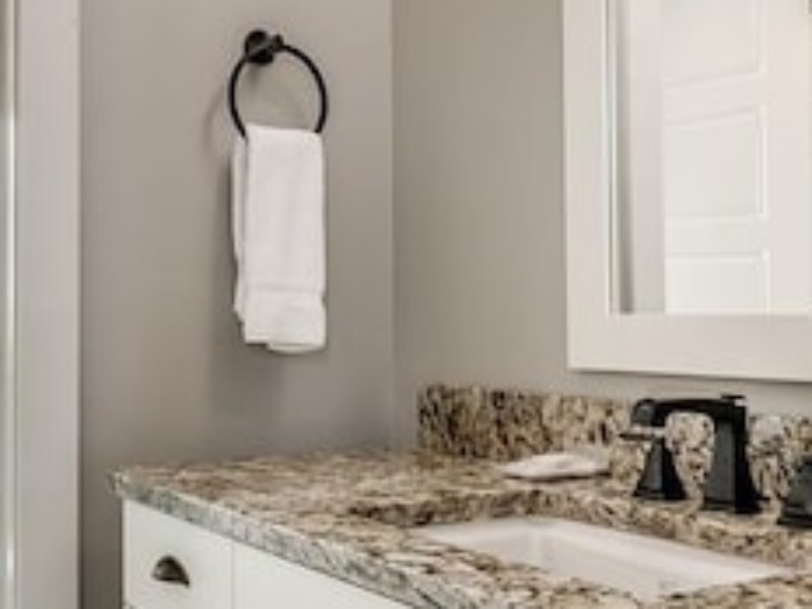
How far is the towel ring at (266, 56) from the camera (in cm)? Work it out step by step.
Opposite edges: (243, 37), (243, 133)
True span ≈ 15.6 cm
Span in the image = 133 - 37 = 96 px
Focal length ≈ 1150 px
Depth = focal length * true span / span in the image = 1150 * 15.6 / 96 = 186.9 cm
